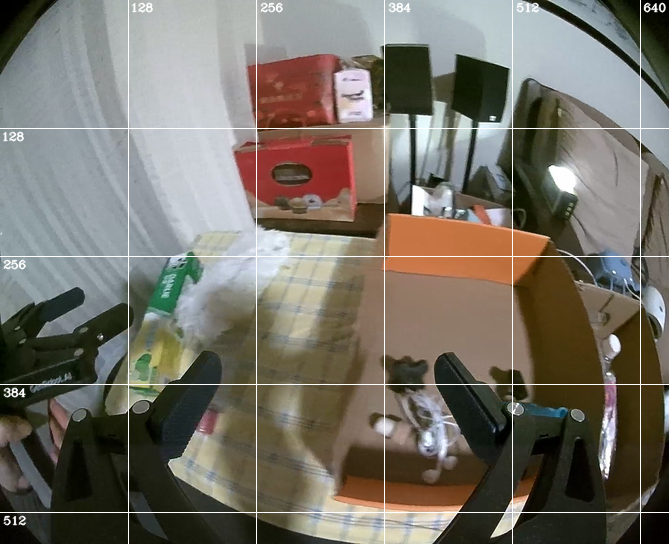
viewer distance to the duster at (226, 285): 0.31 m.
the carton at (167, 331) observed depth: 0.28 m.
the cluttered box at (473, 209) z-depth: 0.67 m.
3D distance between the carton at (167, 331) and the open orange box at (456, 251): 0.39 m.
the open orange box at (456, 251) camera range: 0.31 m.
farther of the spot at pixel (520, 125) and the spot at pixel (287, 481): The spot at pixel (520, 125).
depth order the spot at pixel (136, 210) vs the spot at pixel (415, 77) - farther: The spot at pixel (415, 77).
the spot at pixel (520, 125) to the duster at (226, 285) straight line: 1.12 m.
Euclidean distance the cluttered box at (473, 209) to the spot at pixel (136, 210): 0.87 m.
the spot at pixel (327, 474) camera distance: 0.20 m.
